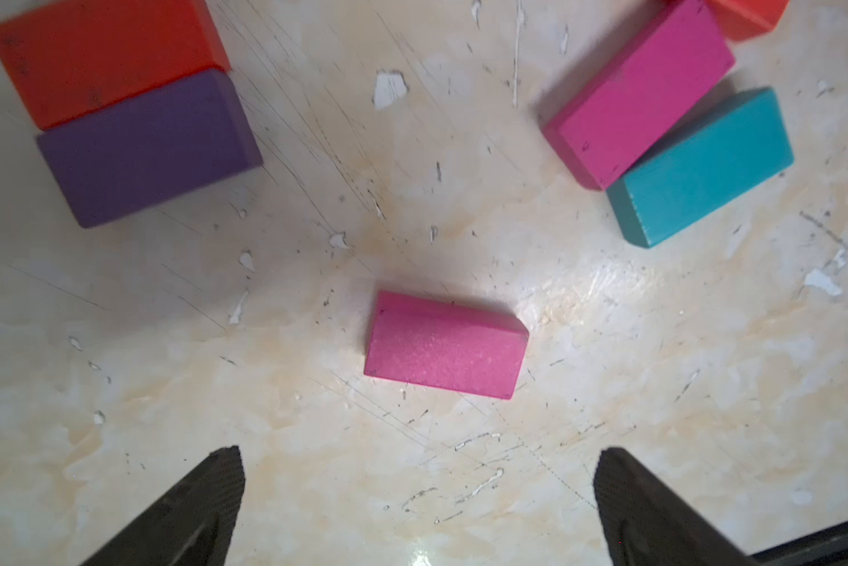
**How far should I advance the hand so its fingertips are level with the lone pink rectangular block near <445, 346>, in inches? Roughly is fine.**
The approach depth from the fingertips to the lone pink rectangular block near <445, 346> is about 2 in.

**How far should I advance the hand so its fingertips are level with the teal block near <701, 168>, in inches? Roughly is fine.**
The approach depth from the fingertips to the teal block near <701, 168> is about 3 in.

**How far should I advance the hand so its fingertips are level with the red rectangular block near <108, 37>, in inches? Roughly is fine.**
The approach depth from the fingertips to the red rectangular block near <108, 37> is about 3 in.

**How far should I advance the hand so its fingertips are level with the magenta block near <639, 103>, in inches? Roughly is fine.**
The approach depth from the fingertips to the magenta block near <639, 103> is about 3 in.

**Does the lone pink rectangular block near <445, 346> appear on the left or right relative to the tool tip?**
To grasp the lone pink rectangular block near <445, 346>, the jaws have to slide right.

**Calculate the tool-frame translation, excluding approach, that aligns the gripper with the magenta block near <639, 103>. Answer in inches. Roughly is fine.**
In the tool frame, pointing the fingers straight at the magenta block near <639, 103> calls for a shift of 3 in right and 3 in up.

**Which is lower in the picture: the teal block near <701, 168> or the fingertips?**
The fingertips are lower in the picture.

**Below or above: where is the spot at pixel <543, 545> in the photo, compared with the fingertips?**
In the photo, the spot at pixel <543, 545> is below the fingertips.

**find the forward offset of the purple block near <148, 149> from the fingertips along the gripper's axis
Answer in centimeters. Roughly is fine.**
Depth-wise, along the approach, the purple block near <148, 149> lies in front of the fingers by 6 cm.

